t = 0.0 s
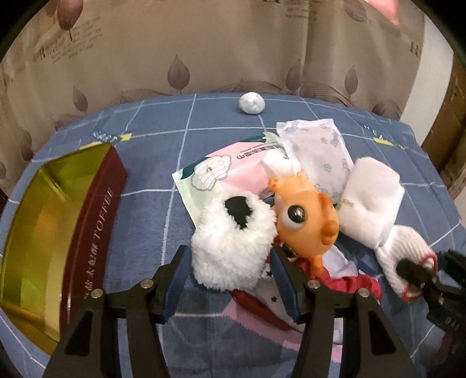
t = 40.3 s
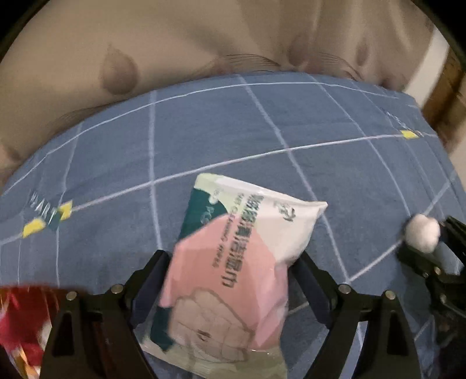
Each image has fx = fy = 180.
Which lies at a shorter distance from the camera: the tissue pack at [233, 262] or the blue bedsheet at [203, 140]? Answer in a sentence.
It looks like the tissue pack is nearer.

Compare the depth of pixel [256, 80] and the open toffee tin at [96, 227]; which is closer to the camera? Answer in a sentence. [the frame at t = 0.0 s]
The open toffee tin at [96, 227] is in front.

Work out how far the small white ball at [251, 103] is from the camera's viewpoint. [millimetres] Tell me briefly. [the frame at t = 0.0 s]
275 mm.

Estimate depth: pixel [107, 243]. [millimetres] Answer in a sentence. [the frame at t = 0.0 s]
I'd say 146 mm.

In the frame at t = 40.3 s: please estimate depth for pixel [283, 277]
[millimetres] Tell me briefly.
Maybe 82 mm.

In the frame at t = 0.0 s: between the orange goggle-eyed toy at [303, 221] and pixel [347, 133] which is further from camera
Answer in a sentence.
It would be pixel [347, 133].

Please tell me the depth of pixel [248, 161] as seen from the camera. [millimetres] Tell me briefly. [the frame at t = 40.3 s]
Maybe 151 mm.

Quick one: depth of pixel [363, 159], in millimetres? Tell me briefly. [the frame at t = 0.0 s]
Depth: 132 mm.

